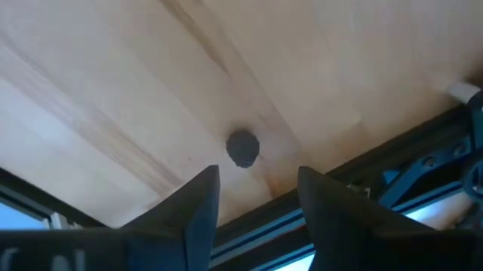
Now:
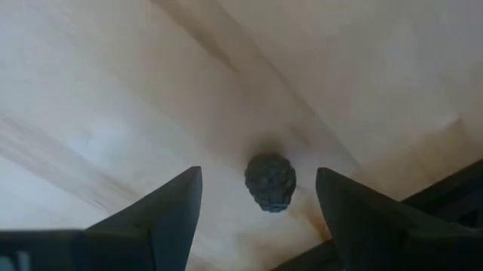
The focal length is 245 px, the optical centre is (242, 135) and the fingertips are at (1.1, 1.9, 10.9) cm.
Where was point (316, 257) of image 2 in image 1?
[267, 209]
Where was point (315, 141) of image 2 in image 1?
[274, 126]
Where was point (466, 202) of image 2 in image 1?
[364, 172]
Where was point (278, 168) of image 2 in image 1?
[248, 140]
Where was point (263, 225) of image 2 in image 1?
[234, 183]
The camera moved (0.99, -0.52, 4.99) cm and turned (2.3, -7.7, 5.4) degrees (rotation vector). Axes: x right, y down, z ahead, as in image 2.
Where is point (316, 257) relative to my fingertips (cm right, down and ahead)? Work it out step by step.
In image 1: (267, 209)
Lens distortion: small
Corrected for the turn = (267, 209) rotated by (-2.3, 7.7, -5.4) degrees = (309, 218)
Disparity in y = 218 - 257 = -39 px
Pixels from centre = 218 - 135 = 83 px
Depth = (focal length · move down - pixels from centre · move ahead) / disparity = (245 · (-0.52) - 83 · 4.99) / (-39) = (-127.4 - 414.17) / (-39) = -541.57 / (-39) = 13.9 cm
Right of the camera = (x - centre x) · depth / focal length = (316 - 242) · 13.9 / 245 = 4.2 cm
Down from the camera = (y - centre y) · depth / focal length = (257 - 135) · 13.9 / 245 = 6.9 cm
From the fingertips = (right, down, depth) - fingertips = (4.2, 6.9, 13.9) - (1.1, 1.9, 10.9) = (3.1, 5.0, 3.0) cm
Between the fingers? no
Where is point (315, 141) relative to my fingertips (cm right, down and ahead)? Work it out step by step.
In image 1: (274, 126)
Lens distortion: small
Corrected for the turn = (274, 126) rotated by (-2.3, 7.7, -5.4) degrees = (308, 131)
Disparity in y = 131 - 141 = -10 px
Pixels from centre = 131 - 135 = -4 px
Depth = (focal length · move down - pixels from centre · move ahead) / disparity = (245 · (-0.52) - (-4) · 4.99) / (-10) = (-127.4 - (-19.96)) / (-10) = -107.44 / (-10) = 10.7 cm
Right of the camera = (x - centre x) · depth / focal length = (315 - 242) · 10.7 / 245 = 3.2 cm
Down from the camera = (y - centre y) · depth / focal length = (141 - 135) · 10.7 / 245 = 0.3 cm
From the fingertips = (right, down, depth) - fingertips = (3.2, 0.3, 10.7) - (1.1, 1.9, 10.9) = (2.1, -1.6, -0.2) cm
Between the fingers? maybe
